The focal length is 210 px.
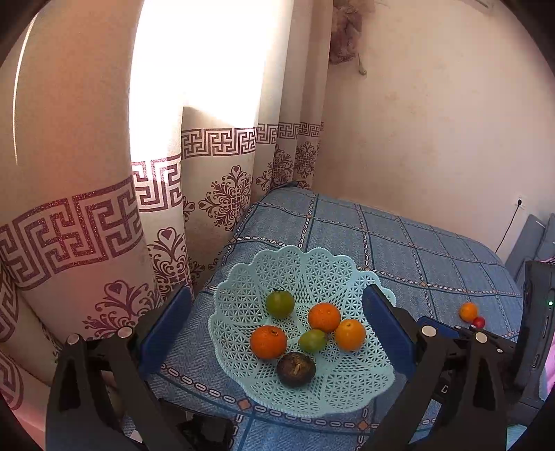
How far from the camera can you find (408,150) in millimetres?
950

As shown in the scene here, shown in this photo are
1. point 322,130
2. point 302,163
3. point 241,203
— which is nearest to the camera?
point 241,203

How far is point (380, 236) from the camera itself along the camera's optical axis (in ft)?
1.45

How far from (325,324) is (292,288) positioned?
76mm

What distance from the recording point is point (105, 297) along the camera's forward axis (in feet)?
0.40

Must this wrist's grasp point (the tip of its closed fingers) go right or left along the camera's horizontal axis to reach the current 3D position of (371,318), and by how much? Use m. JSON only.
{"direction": "right", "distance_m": 0.050}

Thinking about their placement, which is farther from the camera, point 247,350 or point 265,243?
point 265,243

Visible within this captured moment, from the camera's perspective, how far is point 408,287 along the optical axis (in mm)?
321

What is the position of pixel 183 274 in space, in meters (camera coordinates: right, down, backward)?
(-0.110, 0.056, -0.235)

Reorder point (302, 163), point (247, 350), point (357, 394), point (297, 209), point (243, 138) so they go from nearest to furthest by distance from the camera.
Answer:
point (357, 394), point (247, 350), point (243, 138), point (297, 209), point (302, 163)

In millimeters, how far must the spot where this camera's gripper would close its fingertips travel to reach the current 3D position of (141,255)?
104

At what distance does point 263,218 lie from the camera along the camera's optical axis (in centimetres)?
44.0

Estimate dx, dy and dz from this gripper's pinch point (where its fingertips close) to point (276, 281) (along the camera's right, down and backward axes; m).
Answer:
(0.002, 0.038, -0.149)

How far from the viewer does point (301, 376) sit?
0.17m

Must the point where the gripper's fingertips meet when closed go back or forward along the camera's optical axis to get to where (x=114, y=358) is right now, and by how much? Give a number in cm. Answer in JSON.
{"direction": "back", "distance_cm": 8.4}

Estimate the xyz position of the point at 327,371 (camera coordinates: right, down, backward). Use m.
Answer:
(0.059, 0.162, -0.197)

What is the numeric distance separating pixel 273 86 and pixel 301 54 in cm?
18.6

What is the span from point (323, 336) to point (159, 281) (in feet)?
0.65

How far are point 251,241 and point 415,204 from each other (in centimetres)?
112.2

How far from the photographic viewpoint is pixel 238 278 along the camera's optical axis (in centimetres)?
24.6

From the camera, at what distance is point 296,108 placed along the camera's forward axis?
1.819 ft

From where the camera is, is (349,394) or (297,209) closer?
(349,394)

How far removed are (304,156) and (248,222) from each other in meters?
0.47

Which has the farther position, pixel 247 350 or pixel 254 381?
pixel 247 350

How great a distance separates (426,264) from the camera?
377 mm

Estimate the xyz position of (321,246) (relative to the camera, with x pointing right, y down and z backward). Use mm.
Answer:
(84, 34, -386)

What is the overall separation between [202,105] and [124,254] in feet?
0.92
